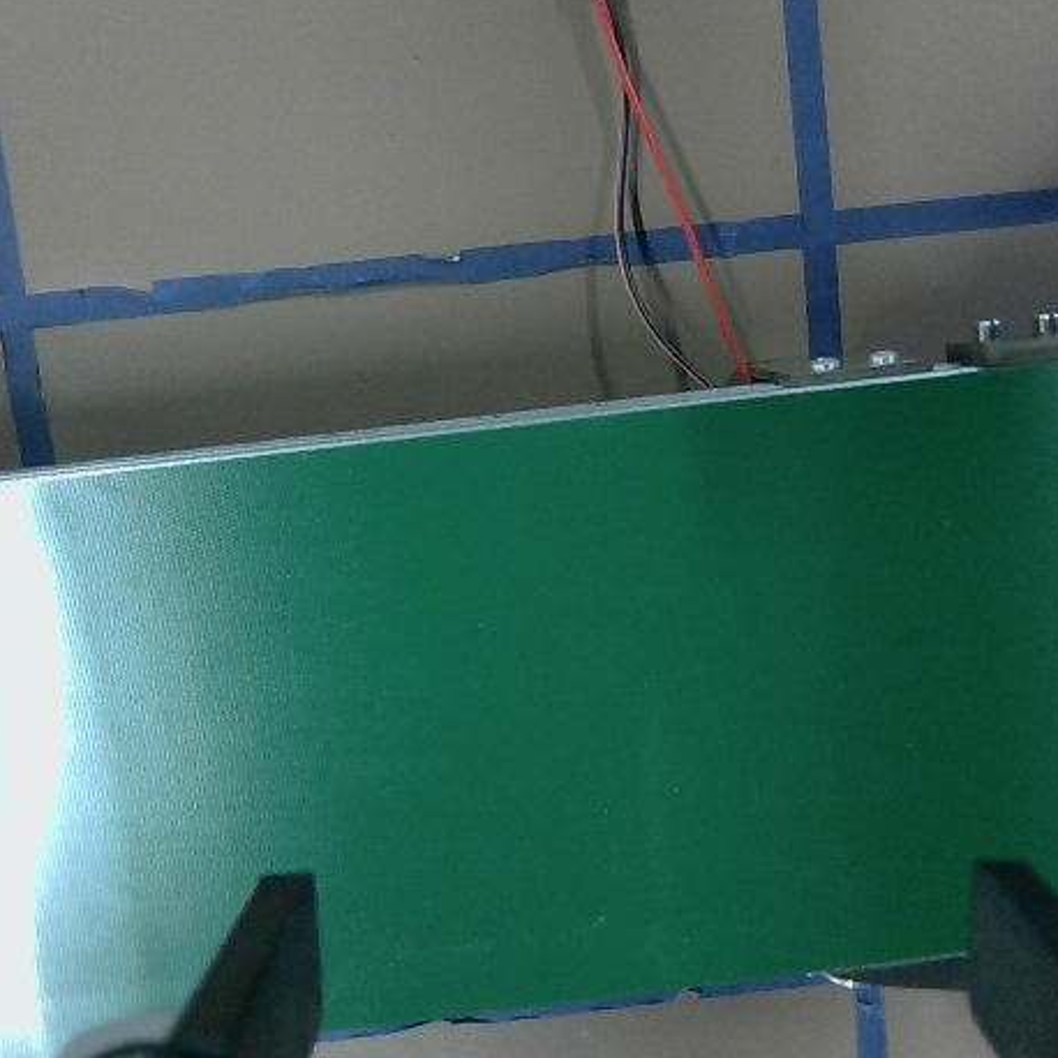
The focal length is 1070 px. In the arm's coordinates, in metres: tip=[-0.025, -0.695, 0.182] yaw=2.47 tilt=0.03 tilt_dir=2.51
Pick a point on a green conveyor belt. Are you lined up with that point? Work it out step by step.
Green conveyor belt: pixel (622, 701)
Spot straight below the gripper: (596, 707)
Offset right in the image: about 0.006 m
Offset up in the image: about 0.001 m
Image right, in the arm's axes = (cos(yaw), sin(yaw)) = (cos(2.47), sin(2.47)) = (-0.783, 0.622)
Image up, in the arm's axes = (-sin(yaw), cos(yaw)) = (-0.622, -0.783)
Move = offset right * image right + offset up * image up = 0.006 * (-0.783, 0.622) + 0.001 * (-0.622, -0.783) = (-0.005, 0.003) m
Target = tip + move = (-0.025, -0.695) + (-0.005, 0.003) = (-0.030, -0.692) m
Length of the move = sqrt((-0.005)^2 + 0.003^2) = 0.006 m
Lined up (within 0.02 m)? 0.006 < 0.02, so yes
